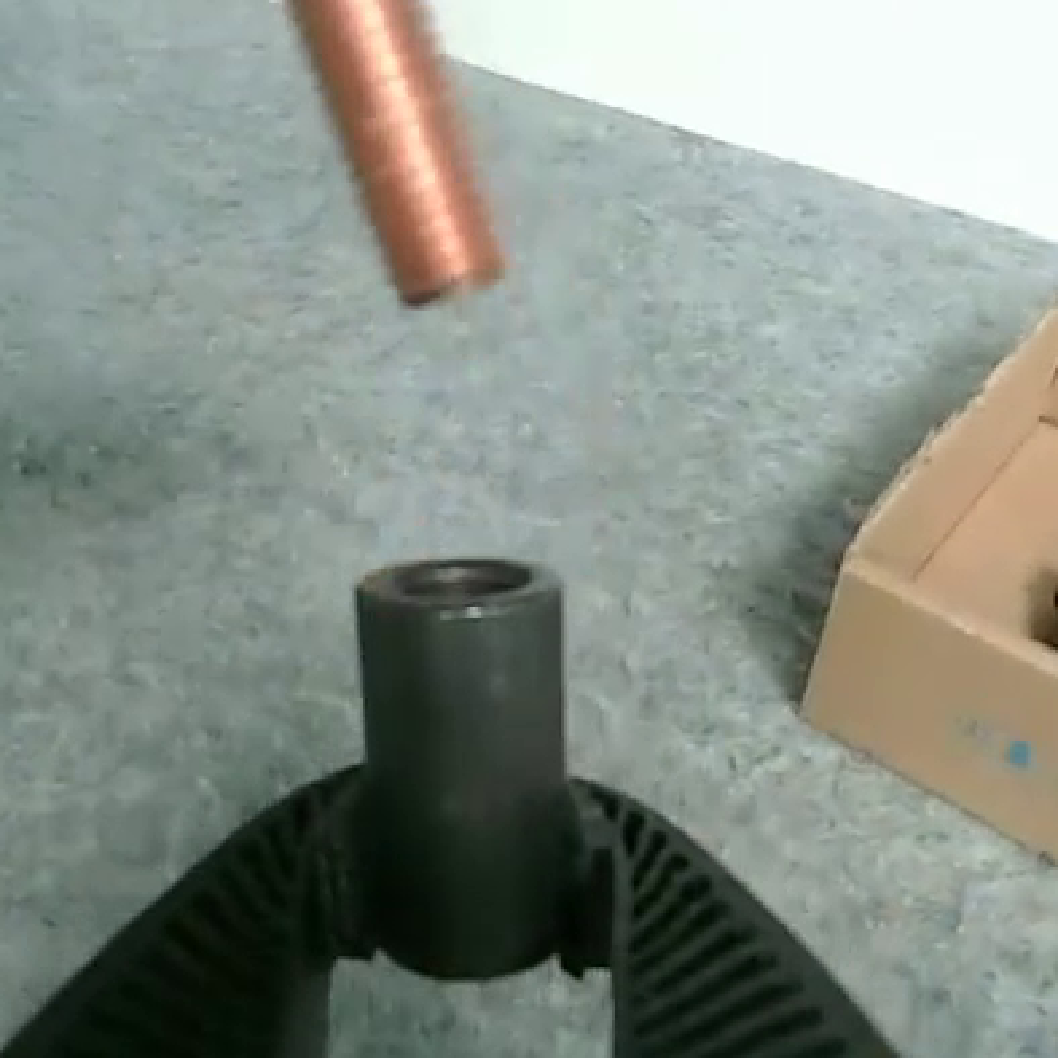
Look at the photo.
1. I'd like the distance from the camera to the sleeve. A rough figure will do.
The distance between the lens and the sleeve is 4 in.
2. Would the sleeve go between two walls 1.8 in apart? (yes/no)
yes
